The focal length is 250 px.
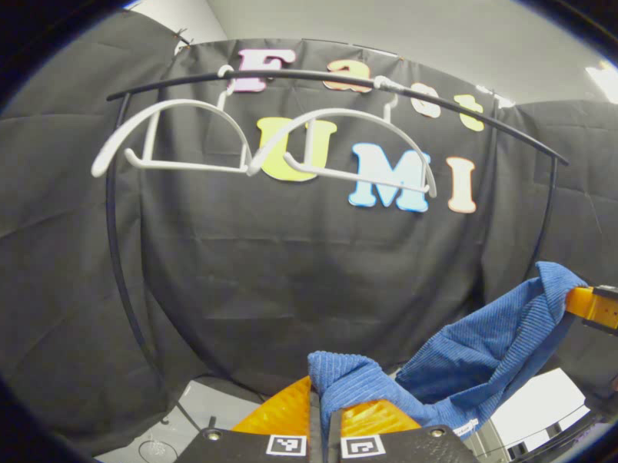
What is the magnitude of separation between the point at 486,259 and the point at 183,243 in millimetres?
1390

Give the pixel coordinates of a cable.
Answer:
(167, 444)

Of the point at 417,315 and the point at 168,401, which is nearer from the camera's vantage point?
the point at 168,401

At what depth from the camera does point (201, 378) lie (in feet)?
2.975

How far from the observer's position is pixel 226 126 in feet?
2.918

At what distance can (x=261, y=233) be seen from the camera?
90.7cm

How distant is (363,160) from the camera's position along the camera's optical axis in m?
0.949

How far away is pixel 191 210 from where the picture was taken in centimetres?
84.9

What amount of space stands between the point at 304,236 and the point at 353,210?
0.733ft

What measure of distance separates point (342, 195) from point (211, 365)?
1.050 metres

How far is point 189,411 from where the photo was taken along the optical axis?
678 mm

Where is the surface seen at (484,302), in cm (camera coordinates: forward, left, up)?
(94.6, -87.9, -38.7)

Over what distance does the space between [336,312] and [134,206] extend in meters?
0.942

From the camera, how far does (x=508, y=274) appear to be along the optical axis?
33.23 inches

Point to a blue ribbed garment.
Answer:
[479, 350]

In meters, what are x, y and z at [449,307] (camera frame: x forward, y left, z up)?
(1.073, -0.735, -0.444)

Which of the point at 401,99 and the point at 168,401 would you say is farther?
the point at 401,99

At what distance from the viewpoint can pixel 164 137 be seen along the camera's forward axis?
0.814m
